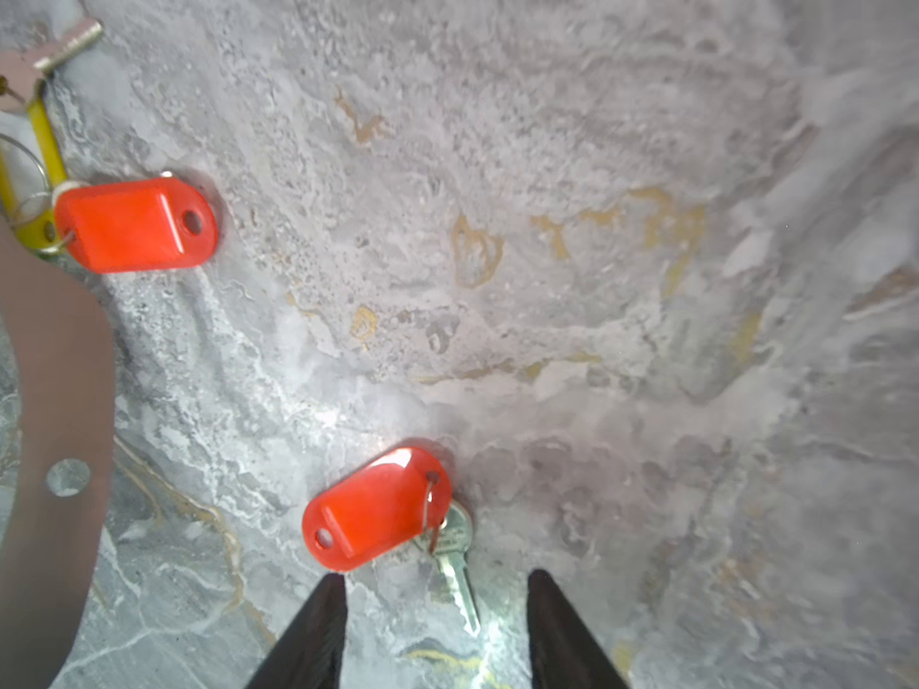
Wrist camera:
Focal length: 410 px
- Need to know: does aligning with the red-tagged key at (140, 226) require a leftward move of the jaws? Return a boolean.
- True
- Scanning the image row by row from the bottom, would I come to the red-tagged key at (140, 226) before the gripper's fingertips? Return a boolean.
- False.
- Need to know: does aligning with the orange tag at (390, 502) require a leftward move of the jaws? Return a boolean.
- True
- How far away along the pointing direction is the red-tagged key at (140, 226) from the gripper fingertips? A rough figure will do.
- Along where the gripper points, the separation between its tips and the red-tagged key at (140, 226) is 6 cm.
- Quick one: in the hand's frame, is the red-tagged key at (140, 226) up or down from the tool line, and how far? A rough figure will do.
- The up/down move of the end effector in its own frame that lines it up with the red-tagged key at (140, 226) is 7 cm up.
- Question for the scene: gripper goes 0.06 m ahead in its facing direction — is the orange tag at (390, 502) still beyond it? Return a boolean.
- False
